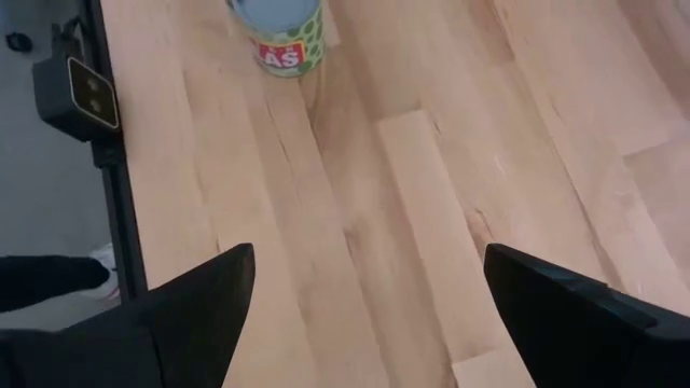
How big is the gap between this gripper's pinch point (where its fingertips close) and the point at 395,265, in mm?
152

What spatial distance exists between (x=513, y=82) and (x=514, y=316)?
0.258 meters

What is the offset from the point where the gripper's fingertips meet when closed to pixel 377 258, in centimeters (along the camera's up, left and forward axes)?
(-2.6, -1.7, 14.7)

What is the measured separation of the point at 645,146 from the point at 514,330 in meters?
0.284

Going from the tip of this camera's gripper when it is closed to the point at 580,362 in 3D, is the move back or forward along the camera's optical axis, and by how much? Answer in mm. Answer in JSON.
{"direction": "back", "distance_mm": 39}

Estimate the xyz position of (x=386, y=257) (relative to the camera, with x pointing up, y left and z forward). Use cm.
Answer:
(-4.4, -3.4, 25.6)

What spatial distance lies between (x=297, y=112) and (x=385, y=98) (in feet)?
0.242

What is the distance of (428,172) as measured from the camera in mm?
272

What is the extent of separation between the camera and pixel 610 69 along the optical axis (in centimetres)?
29.4

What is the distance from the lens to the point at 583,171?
0.272 m

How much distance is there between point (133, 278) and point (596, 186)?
359 millimetres

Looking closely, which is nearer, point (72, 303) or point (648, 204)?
point (648, 204)

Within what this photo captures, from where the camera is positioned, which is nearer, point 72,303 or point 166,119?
point 166,119

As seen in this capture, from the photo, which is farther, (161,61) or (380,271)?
(161,61)

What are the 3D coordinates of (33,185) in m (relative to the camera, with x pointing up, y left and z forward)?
(0.038, 1.005, 1.128)

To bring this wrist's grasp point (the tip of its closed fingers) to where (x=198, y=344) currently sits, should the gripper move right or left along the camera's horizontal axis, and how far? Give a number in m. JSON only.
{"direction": "left", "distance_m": 0.040}

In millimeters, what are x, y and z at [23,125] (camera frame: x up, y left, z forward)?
(247, 1088, 1180)

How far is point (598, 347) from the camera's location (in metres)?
0.066

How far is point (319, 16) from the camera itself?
0.258 m

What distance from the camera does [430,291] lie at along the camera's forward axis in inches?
9.85

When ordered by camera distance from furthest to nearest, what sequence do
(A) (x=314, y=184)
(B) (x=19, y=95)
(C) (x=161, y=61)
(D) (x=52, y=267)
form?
(B) (x=19, y=95), (D) (x=52, y=267), (C) (x=161, y=61), (A) (x=314, y=184)

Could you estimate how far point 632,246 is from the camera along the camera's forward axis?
0.850 ft

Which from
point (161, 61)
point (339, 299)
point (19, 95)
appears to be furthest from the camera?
point (19, 95)

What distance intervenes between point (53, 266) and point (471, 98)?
36.27 inches

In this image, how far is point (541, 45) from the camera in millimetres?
300

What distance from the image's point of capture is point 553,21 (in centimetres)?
30.6

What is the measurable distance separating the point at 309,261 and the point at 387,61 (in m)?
0.178
